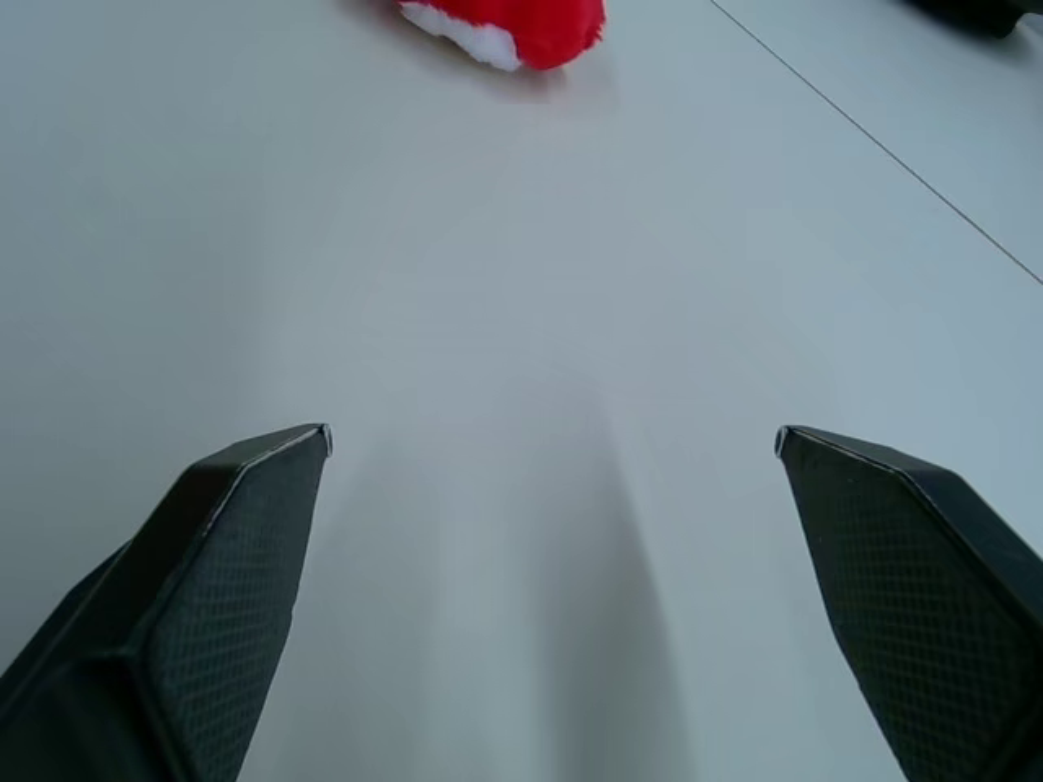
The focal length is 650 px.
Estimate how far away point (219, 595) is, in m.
0.064
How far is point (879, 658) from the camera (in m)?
0.074
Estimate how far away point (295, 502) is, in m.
0.086
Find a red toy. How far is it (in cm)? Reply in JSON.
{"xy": [509, 33], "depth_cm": 19.4}
